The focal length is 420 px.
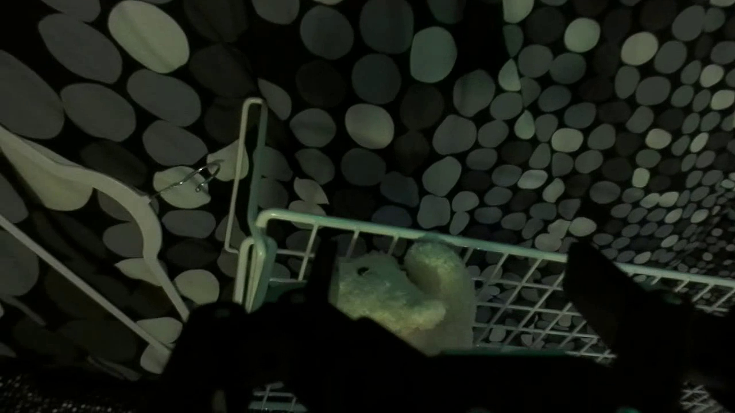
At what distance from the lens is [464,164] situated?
0.420 metres

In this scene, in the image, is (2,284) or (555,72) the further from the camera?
(2,284)

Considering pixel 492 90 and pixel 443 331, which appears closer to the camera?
pixel 443 331

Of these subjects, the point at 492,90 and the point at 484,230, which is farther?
the point at 484,230

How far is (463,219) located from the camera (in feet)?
1.517

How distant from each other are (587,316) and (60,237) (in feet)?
1.668

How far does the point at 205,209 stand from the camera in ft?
1.499

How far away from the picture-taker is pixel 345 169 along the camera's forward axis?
424 millimetres

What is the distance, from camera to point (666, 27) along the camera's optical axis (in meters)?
0.364

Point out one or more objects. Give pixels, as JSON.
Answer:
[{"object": "low wire rack", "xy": [368, 227]}, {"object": "white hanger", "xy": [148, 220]}]

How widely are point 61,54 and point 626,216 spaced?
1.876 ft

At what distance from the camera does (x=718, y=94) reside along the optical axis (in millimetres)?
409

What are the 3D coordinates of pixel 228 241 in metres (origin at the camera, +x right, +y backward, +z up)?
(-0.166, -0.489, -0.039)

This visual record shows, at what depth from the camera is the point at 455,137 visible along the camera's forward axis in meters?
0.401

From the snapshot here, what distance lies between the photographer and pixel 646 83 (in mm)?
393

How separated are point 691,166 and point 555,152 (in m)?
0.162

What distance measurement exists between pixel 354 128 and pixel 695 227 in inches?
17.50

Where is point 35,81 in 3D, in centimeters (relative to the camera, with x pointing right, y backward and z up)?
(-27.1, -34.1, 10.3)
